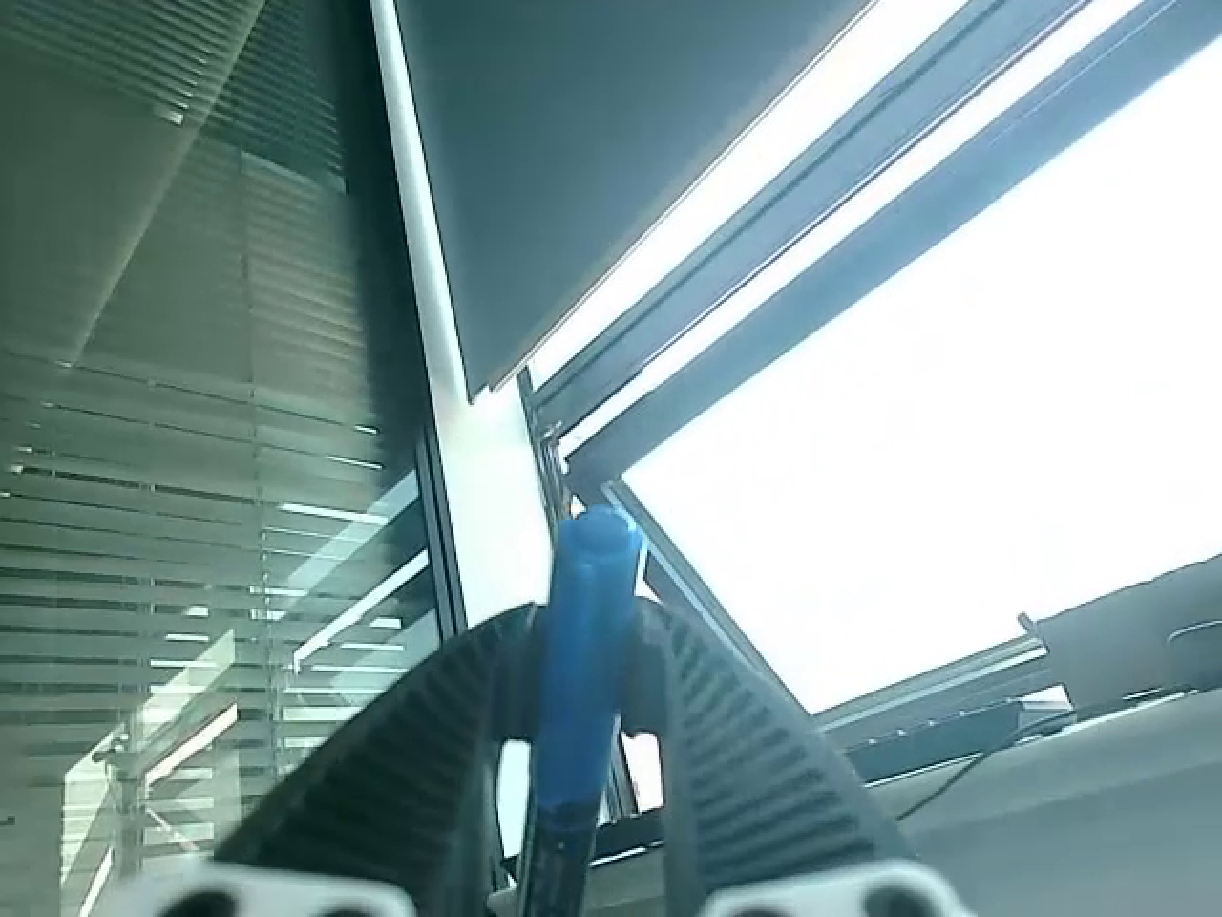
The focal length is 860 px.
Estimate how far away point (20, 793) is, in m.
0.595
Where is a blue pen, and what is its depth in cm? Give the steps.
Position in the image: (587, 616)
Endpoints: (538, 707), (618, 718)
Size in the image = √((618 - 538)² + (718 - 707)²) = 81 px
True size ≈ 1.1 cm
Depth = focal length · true size / size in the image = 860 · 1.1 / 81 = 11.7 cm
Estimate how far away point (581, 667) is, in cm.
11.8
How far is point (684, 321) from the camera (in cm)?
100.6
